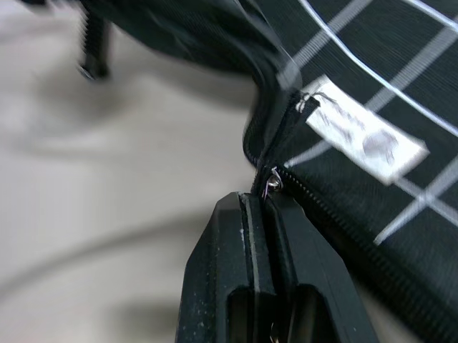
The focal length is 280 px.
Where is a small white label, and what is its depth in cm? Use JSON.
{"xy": [383, 150], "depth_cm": 9.0}
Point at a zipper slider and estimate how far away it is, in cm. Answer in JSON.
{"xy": [274, 185], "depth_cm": 8.4}
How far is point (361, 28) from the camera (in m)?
0.112
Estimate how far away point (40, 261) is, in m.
0.108
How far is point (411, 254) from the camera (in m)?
0.077
